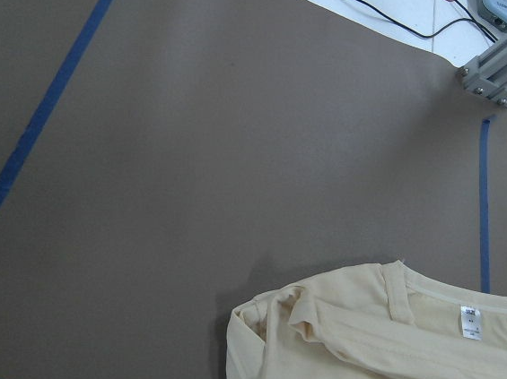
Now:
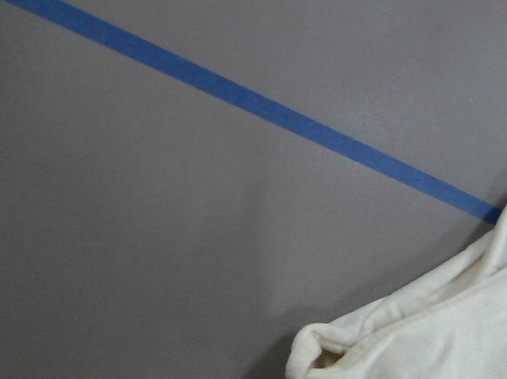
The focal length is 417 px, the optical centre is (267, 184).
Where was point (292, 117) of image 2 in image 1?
out of view
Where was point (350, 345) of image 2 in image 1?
out of view
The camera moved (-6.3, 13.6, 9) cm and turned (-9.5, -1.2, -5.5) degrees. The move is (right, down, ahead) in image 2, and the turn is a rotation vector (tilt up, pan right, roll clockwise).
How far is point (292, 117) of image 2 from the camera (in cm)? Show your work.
In image 1: out of view, so can't triangulate
Depth ≈ 19.2 cm
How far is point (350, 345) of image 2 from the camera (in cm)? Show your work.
In image 1: out of view, so can't triangulate
Depth ≈ 18.1 cm
